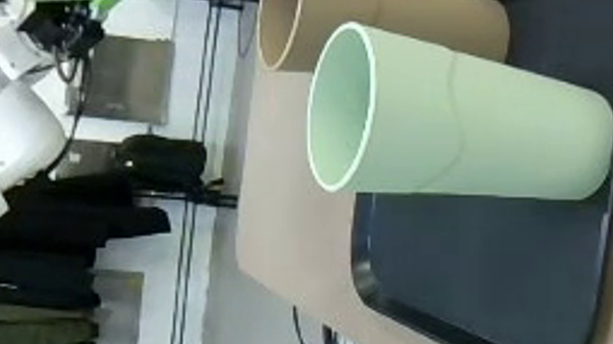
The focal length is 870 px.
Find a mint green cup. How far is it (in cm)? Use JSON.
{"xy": [409, 116], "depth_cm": 41.0}
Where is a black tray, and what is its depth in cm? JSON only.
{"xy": [489, 275], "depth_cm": 59.4}
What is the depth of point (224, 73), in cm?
424.9
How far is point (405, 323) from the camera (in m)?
0.674
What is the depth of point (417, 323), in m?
0.660
